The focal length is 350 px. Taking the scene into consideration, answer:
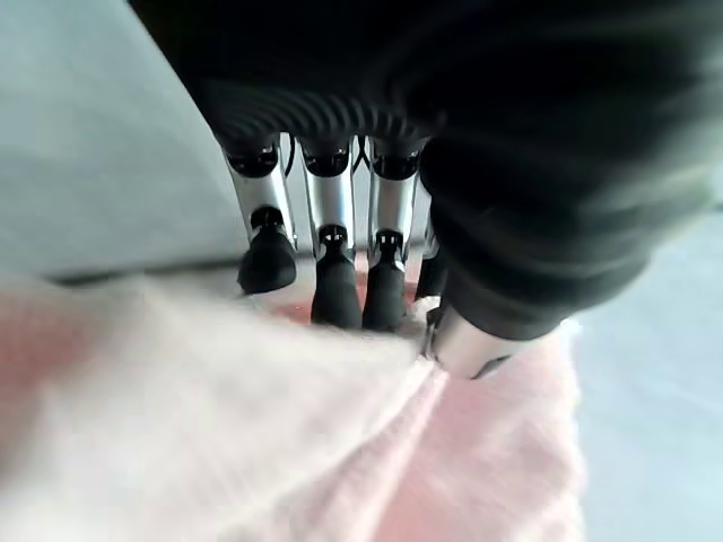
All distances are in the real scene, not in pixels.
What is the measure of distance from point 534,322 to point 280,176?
0.110m

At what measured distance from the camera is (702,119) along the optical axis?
1.42 inches

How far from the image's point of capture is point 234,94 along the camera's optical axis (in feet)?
0.237

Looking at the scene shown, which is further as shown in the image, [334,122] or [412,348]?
[412,348]

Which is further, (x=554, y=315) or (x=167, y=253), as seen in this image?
(x=167, y=253)

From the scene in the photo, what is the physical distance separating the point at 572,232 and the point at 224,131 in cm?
9.0

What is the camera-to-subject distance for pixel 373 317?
146mm

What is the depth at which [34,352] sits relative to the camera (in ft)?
0.434

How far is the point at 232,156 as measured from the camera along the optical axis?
12.3 centimetres

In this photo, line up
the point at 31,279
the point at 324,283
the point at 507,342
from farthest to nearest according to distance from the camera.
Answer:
the point at 31,279
the point at 324,283
the point at 507,342

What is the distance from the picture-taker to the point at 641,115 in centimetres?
3.6

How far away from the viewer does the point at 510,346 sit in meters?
0.089

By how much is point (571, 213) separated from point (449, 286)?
0.121ft

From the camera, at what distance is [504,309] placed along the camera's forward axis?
71 millimetres

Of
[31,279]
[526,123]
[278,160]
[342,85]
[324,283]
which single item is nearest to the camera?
[526,123]

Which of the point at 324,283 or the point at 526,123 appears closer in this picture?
the point at 526,123

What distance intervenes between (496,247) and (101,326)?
5.66 inches

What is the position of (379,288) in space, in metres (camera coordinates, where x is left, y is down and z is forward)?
(-0.004, -0.002, 0.149)

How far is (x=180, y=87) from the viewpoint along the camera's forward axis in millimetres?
204

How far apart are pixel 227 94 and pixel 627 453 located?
0.409 meters

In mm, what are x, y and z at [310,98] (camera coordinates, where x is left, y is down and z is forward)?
(12, -38, 70)

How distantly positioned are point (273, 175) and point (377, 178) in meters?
0.040

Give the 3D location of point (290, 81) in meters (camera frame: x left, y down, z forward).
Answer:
(0.014, -0.039, 0.065)
